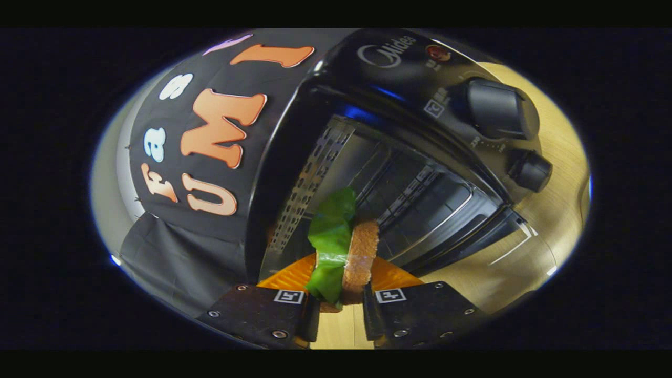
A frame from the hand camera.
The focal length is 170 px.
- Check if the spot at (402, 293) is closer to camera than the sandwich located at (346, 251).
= yep
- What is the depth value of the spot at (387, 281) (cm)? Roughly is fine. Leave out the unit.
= 9
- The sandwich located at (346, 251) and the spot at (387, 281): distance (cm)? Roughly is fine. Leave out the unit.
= 3
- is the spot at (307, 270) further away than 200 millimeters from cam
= nope
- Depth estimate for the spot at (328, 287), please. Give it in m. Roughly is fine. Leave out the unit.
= 0.08
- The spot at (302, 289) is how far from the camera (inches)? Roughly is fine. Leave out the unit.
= 3
